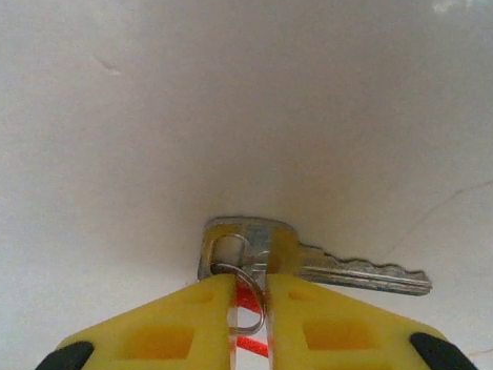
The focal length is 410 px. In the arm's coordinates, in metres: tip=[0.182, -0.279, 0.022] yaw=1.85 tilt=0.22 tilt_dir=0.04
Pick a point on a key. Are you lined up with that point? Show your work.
Key: at (260, 245)
Where the gripper would land: (250, 293)
Gap right in the image ≈ 0.002 m
Gap up in the image ≈ 0.016 m
Image right, in the arm's axes = (cos(yaw), sin(yaw)) = (cos(1.85), sin(1.85)) = (-0.276, 0.961)
Image up, in the arm's axes = (-sin(yaw), cos(yaw)) = (-0.961, -0.276)
Move = gap right · image right + gap up · image up = 0.002 · (-0.276, 0.961) + 0.016 · (-0.961, -0.276) = (-0.016, -0.002) m
Goal = tip + move = (0.182, -0.279) + (-0.016, -0.002) = (0.166, -0.281) m
Length of the move = √((-0.016)² + (-0.002)²) = 0.016 m
Lined up (within 0.02 m)? 0.016 < 0.02, so yes
